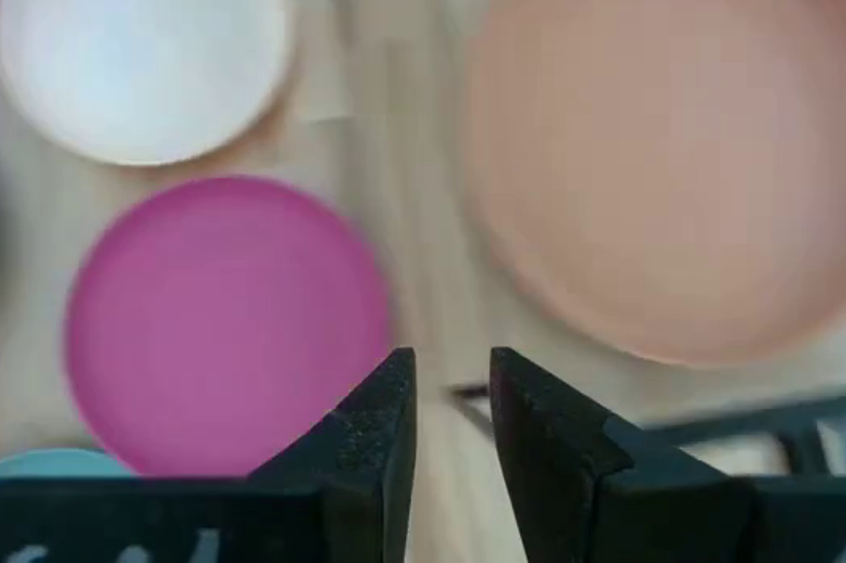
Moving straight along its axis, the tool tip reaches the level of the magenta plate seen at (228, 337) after 20.3 centimeters.
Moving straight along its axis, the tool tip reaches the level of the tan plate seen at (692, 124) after 27.8 centimeters.
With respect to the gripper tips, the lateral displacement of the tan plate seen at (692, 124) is 18.4 centimeters right.
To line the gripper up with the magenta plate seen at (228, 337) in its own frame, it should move 12.8 centimeters left and 9.8 centimeters down.
